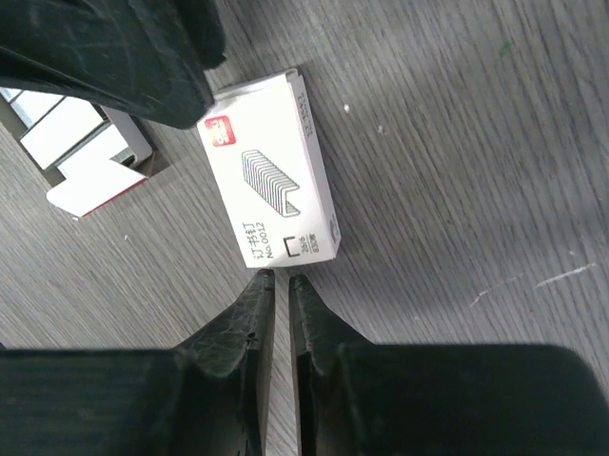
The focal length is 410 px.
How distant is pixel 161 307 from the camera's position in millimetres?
177

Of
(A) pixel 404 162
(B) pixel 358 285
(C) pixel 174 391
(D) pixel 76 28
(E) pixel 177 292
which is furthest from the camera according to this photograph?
(E) pixel 177 292

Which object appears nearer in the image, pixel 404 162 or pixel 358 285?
pixel 404 162

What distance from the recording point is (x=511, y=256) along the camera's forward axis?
0.132m

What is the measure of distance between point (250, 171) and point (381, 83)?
4.4cm

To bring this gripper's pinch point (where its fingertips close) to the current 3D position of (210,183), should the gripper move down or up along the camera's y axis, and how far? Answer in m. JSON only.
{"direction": "up", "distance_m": 0.035}

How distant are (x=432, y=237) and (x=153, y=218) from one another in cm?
10.2

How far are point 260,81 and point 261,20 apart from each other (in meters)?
0.021

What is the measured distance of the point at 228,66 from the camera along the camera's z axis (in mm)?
124

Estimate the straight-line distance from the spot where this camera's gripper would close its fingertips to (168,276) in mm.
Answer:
51

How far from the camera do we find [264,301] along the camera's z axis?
0.115 meters

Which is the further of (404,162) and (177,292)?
(177,292)

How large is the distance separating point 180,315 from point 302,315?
94mm

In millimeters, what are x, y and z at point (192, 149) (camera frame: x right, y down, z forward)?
(-38, -27, 139)

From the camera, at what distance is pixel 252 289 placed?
0.409 feet

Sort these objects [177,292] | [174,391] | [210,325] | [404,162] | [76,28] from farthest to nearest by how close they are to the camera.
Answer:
[177,292], [404,162], [210,325], [76,28], [174,391]

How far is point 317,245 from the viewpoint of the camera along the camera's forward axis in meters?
0.126

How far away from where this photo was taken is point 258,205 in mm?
124

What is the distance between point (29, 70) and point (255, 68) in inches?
2.39

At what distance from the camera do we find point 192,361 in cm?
4.0

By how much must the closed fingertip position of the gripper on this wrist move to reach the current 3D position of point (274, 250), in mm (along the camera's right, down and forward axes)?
(0, -13, -20)

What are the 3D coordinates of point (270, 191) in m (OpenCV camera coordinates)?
(-0.010, -0.011, 0.120)

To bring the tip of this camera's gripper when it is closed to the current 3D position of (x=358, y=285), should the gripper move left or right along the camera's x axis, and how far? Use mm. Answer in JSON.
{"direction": "right", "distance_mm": 28}

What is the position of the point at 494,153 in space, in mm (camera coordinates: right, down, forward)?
(54, -21, 119)

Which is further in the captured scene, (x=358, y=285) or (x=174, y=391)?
(x=358, y=285)

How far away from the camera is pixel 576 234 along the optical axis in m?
0.124

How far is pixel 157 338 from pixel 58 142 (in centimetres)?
9.7
